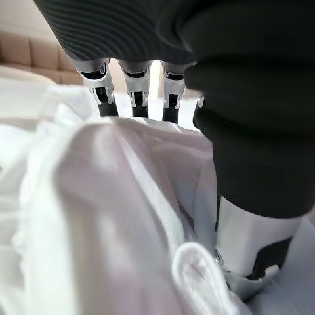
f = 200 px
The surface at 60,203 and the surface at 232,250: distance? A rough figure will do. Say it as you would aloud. six centimetres
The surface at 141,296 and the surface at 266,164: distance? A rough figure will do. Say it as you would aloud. five centimetres
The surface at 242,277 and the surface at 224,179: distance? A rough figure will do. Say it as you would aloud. four centimetres
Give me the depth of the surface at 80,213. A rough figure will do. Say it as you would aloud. seven centimetres
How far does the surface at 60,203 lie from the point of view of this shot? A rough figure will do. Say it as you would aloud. seven centimetres
